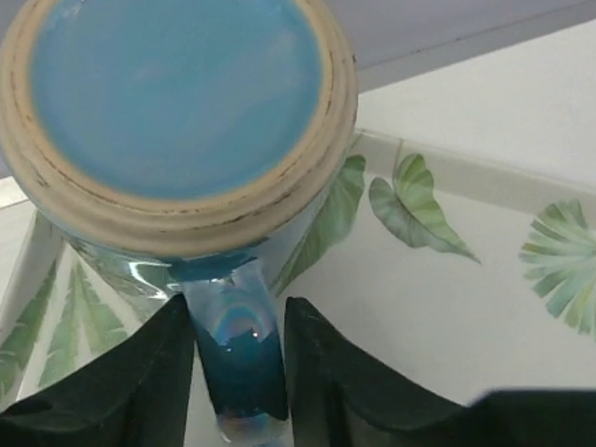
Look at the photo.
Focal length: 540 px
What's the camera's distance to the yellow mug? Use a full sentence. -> This photo doesn't show any yellow mug.
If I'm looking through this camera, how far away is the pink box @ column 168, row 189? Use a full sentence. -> This image doesn't seem to have a pink box in it.
Need depth of the surface at column 237, row 111 from the camera. Use a full sentence. -> The depth of the surface at column 237, row 111 is 116mm.
Locate a handle and estimate the distance from the camera (mm). -> column 239, row 372, 116mm
